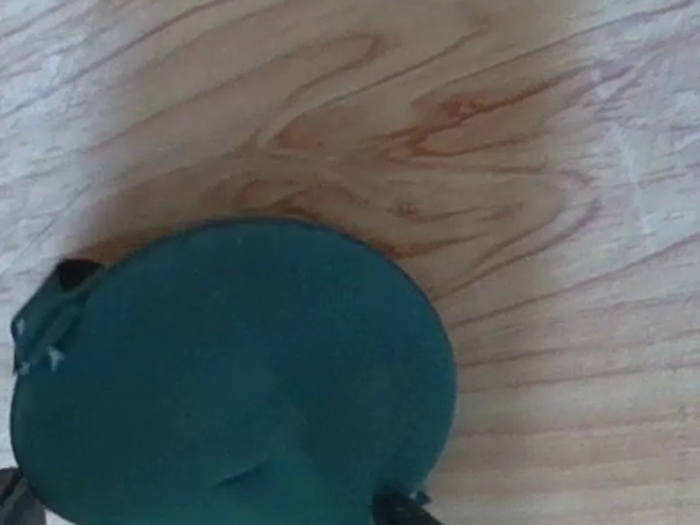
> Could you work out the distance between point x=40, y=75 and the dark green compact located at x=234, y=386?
approx. 41 millimeters
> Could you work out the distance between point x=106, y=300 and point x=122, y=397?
approx. 12 millimeters
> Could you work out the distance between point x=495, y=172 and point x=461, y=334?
approx. 20 millimeters
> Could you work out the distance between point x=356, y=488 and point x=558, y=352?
approx. 29 millimeters
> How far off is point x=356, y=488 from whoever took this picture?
approx. 138 millimeters
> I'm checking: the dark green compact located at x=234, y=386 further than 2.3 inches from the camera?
yes
